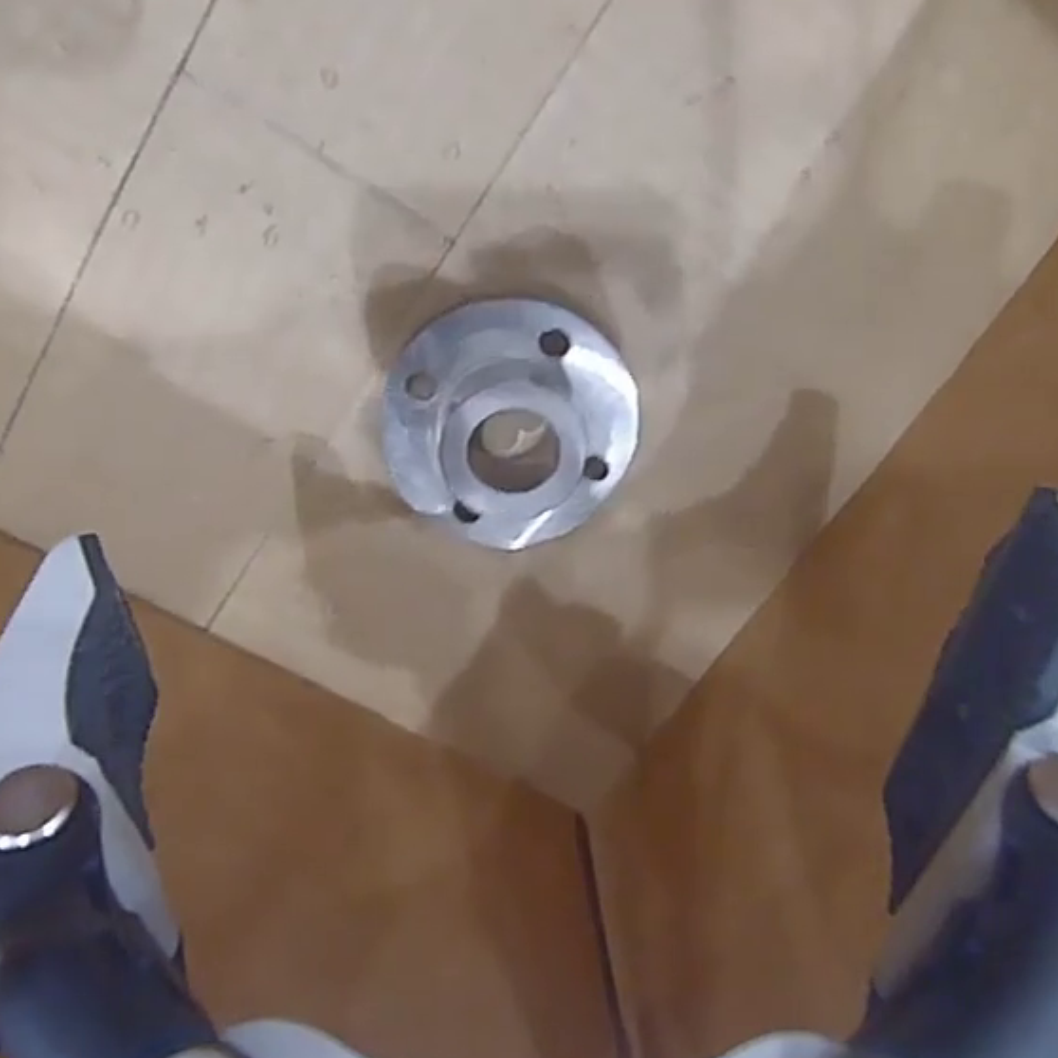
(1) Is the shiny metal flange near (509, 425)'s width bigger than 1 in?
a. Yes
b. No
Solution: a.
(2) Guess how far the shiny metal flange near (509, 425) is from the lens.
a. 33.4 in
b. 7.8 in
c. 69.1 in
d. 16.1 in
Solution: b.
